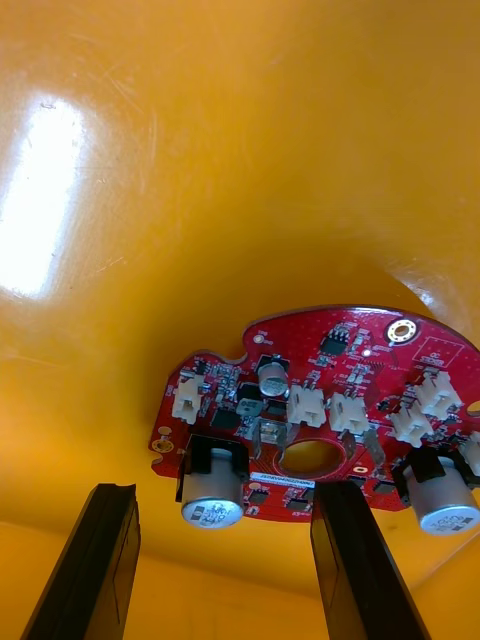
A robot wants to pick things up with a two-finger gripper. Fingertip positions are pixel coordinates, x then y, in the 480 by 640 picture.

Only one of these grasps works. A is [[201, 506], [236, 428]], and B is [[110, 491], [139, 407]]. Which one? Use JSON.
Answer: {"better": "A", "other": "misses"}

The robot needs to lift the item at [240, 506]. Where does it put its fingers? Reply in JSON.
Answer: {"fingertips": [[139, 460], [280, 478]]}

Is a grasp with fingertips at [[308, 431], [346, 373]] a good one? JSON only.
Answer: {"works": true}

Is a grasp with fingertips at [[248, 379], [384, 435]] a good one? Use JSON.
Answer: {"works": false, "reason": "blocked"}

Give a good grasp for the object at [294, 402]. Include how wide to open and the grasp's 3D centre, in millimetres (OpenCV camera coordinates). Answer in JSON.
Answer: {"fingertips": [[303, 438], [352, 364]], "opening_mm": 28, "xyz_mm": [24, 23, 96]}

